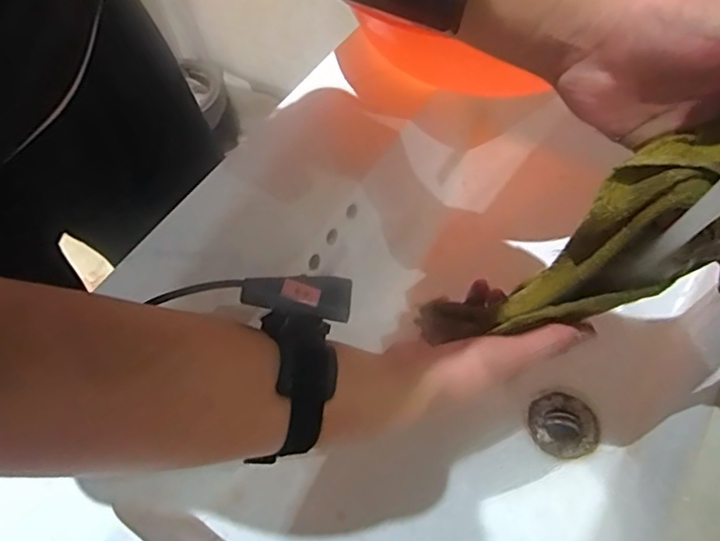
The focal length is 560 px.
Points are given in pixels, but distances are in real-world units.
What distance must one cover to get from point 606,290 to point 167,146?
0.44 m

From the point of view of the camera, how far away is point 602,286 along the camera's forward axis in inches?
14.37

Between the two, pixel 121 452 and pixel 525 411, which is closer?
pixel 121 452

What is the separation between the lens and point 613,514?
44.5 cm

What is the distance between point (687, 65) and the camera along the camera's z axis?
289 millimetres

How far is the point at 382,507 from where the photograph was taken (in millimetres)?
465

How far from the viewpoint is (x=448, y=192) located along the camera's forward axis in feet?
2.01

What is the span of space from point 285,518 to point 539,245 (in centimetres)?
35.2

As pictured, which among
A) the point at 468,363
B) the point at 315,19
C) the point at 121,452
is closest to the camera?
the point at 121,452

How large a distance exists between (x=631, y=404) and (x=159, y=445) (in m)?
0.42

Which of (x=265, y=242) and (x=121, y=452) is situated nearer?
(x=121, y=452)

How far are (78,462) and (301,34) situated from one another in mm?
1148

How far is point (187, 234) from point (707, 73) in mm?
392

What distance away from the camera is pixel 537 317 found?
398 mm

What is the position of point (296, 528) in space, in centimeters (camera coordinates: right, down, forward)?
(-4.9, 20.1, 44.3)

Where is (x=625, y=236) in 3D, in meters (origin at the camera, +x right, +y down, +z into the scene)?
(0.164, -0.021, 0.338)

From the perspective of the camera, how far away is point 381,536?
44.8cm

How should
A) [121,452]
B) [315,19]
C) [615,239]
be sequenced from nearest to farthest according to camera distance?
[121,452], [615,239], [315,19]

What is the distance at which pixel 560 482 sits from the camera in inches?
19.16

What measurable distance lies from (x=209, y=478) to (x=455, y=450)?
0.21 meters

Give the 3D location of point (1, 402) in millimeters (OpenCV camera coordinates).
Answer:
(-151, 56, 247)

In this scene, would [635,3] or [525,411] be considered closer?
[635,3]

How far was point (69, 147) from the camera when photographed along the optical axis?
0.48 metres
